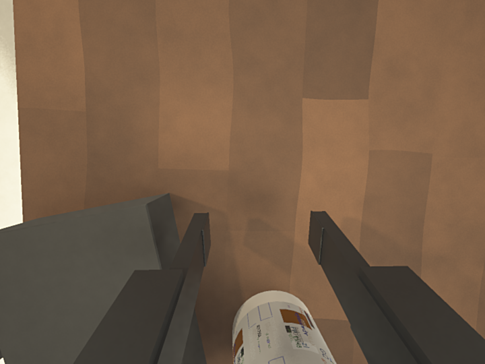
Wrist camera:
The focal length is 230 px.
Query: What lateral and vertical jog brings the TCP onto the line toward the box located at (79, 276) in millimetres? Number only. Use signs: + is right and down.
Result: -101, 18
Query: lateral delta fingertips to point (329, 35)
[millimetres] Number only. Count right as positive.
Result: 54
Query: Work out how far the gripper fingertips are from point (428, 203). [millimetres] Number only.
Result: 145
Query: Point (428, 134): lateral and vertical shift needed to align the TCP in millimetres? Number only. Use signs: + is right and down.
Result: 135, -51
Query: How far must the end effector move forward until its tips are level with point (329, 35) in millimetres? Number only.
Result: 69
